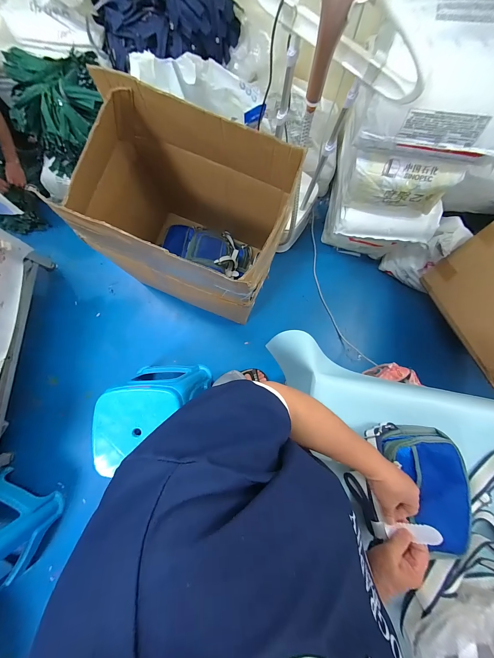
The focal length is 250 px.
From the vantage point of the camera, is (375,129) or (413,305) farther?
(413,305)

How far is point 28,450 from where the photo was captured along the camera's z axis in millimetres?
1104

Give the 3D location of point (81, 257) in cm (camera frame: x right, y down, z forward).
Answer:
(-81.1, -35.0, 121.9)

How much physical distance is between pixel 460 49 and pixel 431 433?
0.804 metres

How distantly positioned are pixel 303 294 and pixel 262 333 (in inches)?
11.70

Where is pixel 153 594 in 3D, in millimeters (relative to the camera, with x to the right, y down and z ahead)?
(-41, 116, 109)

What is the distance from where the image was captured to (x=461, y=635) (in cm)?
42.0

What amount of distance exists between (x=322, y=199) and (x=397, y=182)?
1.810ft

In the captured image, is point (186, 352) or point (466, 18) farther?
point (186, 352)

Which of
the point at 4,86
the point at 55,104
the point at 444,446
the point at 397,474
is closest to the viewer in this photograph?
the point at 397,474

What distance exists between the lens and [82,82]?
2.988 ft

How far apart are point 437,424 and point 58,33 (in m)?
1.705

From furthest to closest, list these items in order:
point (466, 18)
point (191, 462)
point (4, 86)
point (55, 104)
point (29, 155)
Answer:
point (29, 155) > point (4, 86) > point (55, 104) > point (466, 18) > point (191, 462)

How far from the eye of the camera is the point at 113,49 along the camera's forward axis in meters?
0.862

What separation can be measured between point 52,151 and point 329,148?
110.3cm

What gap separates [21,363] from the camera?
1.094 meters

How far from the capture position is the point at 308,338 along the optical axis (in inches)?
22.82

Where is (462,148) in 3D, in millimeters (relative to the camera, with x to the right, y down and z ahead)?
(562, -471, 647)

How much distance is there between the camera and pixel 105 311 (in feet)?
3.988

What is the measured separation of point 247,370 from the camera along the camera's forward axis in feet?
3.875

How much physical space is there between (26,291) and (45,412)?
0.554 meters

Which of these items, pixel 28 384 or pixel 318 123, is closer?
pixel 318 123

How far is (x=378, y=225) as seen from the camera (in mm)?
959
